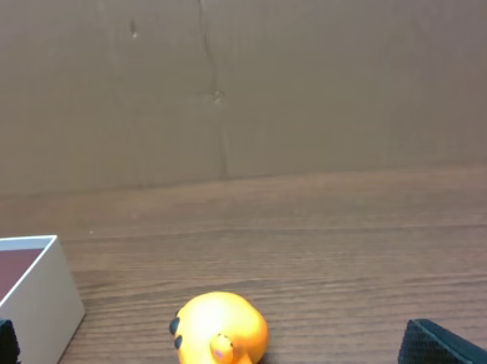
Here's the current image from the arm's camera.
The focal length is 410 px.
Operator: Which way is the orange toy located at (219, 327), left or right of the gripper jaws? Reply in plain English.
Robot: Relative to the gripper, the orange toy located at (219, 327) is on the right.
Operator: What is the depth gap between the gripper fingertips and the orange toy located at (219, 327), along the approach direction only? Reply in plain English.
Robot: The axial distance from the jaws to the orange toy located at (219, 327) is 143 millimeters.
